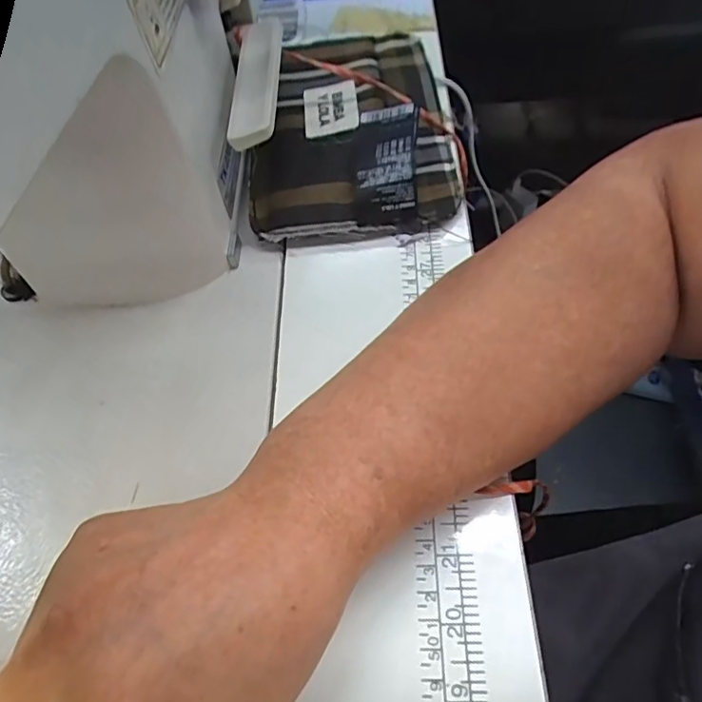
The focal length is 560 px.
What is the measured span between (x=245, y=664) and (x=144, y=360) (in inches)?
6.92

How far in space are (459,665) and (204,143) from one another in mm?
260

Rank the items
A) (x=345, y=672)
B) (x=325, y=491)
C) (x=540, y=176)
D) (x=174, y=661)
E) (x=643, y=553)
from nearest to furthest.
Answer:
(x=174, y=661), (x=325, y=491), (x=345, y=672), (x=643, y=553), (x=540, y=176)

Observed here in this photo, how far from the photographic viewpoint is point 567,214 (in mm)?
243

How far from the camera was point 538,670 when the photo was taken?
203 millimetres

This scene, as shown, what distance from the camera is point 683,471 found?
863 mm

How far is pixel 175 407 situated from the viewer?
0.902ft

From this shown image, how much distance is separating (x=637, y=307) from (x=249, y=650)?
0.639 feet

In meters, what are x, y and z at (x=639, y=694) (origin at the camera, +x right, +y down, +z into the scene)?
(0.161, 0.192, 0.314)

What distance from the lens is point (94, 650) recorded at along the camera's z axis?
14.8cm

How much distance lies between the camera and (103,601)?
0.16 meters

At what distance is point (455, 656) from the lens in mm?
208

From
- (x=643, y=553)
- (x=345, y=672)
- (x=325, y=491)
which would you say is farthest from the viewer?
(x=643, y=553)

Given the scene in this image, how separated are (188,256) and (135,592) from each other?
183 mm

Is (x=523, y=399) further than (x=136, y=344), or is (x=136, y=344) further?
(x=136, y=344)

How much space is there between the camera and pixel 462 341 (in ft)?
0.70

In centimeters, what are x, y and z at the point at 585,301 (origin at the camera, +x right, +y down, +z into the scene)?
(9.5, -2.0, 22.8)

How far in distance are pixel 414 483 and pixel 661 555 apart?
266 mm

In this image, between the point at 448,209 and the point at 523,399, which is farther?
the point at 448,209

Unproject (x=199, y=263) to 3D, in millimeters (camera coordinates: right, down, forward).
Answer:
(-82, -48, 305)

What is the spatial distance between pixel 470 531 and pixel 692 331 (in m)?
0.14

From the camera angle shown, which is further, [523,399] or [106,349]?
[106,349]

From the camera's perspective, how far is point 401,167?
0.31m
